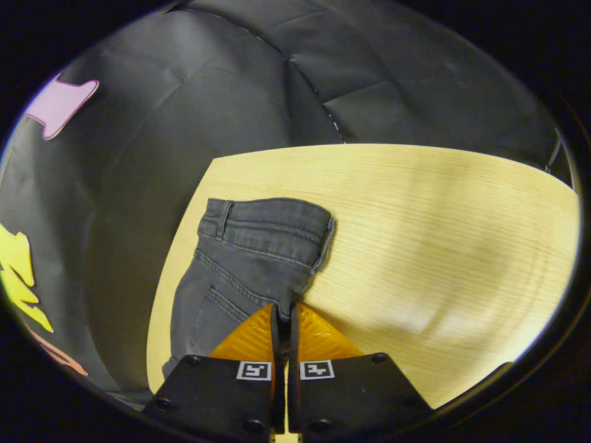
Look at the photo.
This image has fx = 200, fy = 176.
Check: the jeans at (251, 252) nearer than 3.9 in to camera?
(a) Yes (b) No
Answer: (b) No
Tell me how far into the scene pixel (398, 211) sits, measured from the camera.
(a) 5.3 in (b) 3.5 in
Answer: (a) 5.3 in
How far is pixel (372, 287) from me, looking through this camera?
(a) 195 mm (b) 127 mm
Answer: (b) 127 mm
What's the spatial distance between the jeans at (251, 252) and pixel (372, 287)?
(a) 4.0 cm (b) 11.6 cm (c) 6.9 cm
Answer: (b) 11.6 cm
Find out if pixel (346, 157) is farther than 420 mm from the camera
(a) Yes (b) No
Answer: (b) No
